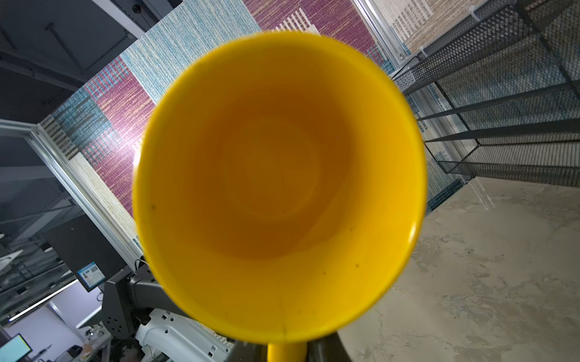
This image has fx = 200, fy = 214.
1. Is the distance from the camera to the spot at [113, 90] smaller than the distance from the camera to the spot at [494, 109]?
no
2. Does the camera see the spot at [419, 14] from a shorter distance than the spot at [507, 291]?
no
3. How far back from the lens is the spot at [356, 350]? Answer in inches. Roughly is fine.
approximately 17 in
4. Give the depth of the spot at [49, 237] relative to the camera. Answer in inches. Roughly is fine.
approximately 26 in
5. In the actual world, the spot at [507, 291] is how far from the spot at [494, 109]? Answer in inches. Roughly is fine.
approximately 16 in
6. distance camera the spot at [76, 121]
Answer in inches. Roughly is fine.
approximately 25 in
7. What's the 3D distance the spot at [356, 350] to the spot at [49, 237]? Answer in inches. Roughly is fine.
approximately 38 in
